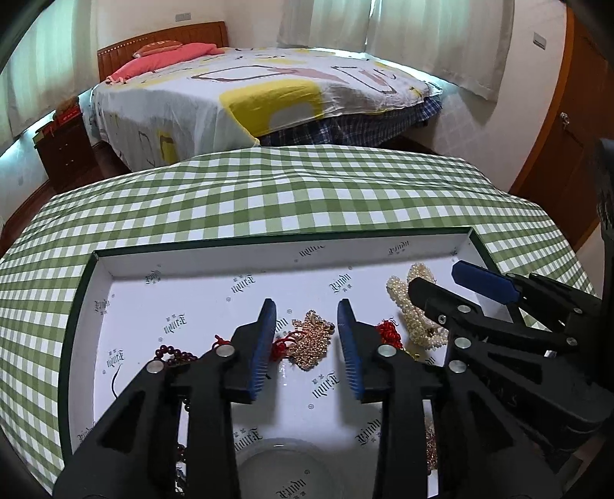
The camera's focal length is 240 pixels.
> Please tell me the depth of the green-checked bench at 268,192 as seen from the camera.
8.8 inches
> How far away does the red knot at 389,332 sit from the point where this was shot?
5.4 inches
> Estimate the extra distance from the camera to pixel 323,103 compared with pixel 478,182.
2.2 inches
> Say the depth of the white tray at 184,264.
6.2 inches
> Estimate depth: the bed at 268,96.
12.7 inches
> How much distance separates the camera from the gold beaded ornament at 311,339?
5.6 inches
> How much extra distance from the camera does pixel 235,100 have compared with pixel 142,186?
2.0 inches
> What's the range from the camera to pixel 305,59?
30.7 inches
